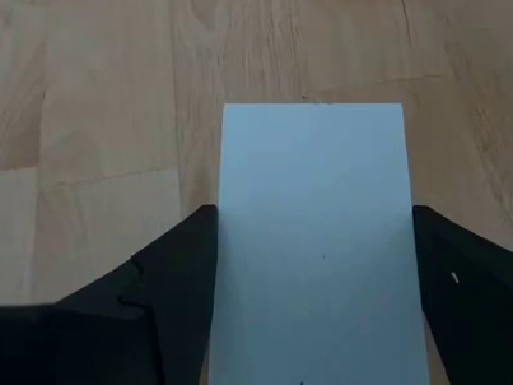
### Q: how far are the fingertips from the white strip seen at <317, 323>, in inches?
About 1.0 in from the white strip seen at <317, 323>.

